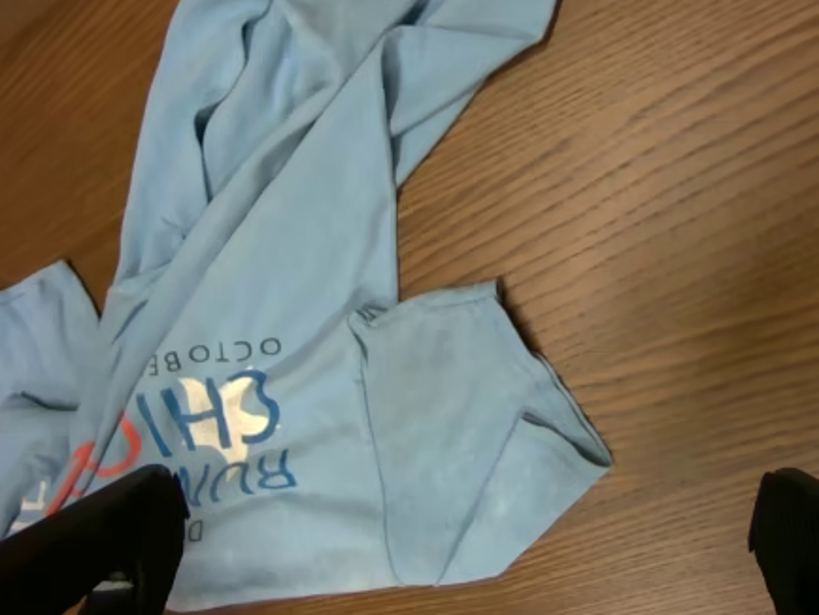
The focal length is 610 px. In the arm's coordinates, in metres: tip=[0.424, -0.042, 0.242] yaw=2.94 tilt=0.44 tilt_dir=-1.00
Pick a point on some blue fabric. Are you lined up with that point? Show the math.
Blue fabric: at (380, 446)
Going straight down, the gripper lands at: (616, 288)
Gap right in the image ≈ -0.144 m
Gap up in the image ≈ -0.109 m
Image right, in the arm's axes = (cos(yaw), sin(yaw)) = (cos(2.94), sin(2.94)) = (-0.980, 0.200)
Image up, in the arm's axes = (-sin(yaw), cos(yaw)) = (-0.200, -0.980)
Move = gap right × image right + gap up × image up = -0.144 × (-0.980, 0.200) + (-0.109) × (-0.200, -0.980) = (0.163, 0.078) m
Goal = tip + move = (0.424, -0.042) + (0.163, 0.078) = (0.587, 0.036) m
Length of the move = √(0.163² + 0.078²) = 0.181 m
Lined up (within 0.02 m)? 0.181 ≥ 0.02, so no
